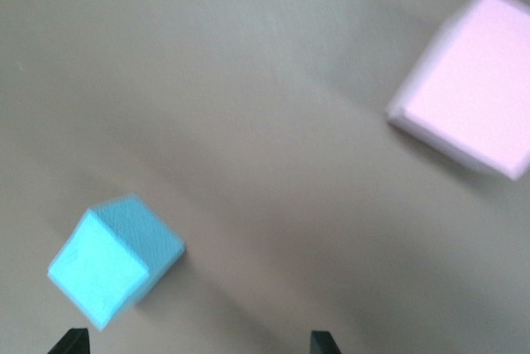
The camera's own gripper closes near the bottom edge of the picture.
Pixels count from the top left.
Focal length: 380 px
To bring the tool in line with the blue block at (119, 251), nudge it left.
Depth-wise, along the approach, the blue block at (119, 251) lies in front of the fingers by 92 millimetres.
